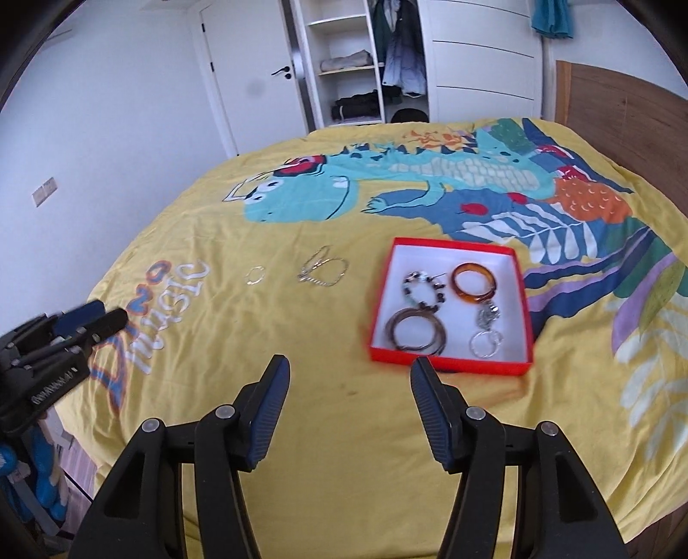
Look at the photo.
- pixel (485, 289) range from camera: 36.9 cm
- depth of pixel (454, 114): 119.8 cm
- 3D dist pixel (454, 114) to pixel (287, 78): 123.5 cm
- proximity winner pixel (336, 109) vs pixel (253, 419): pixel (253, 419)
- range to pixel (260, 272): 47.7 cm
- pixel (464, 110) range from camera: 116.4 cm
- pixel (287, 78) depth value: 145.8 cm
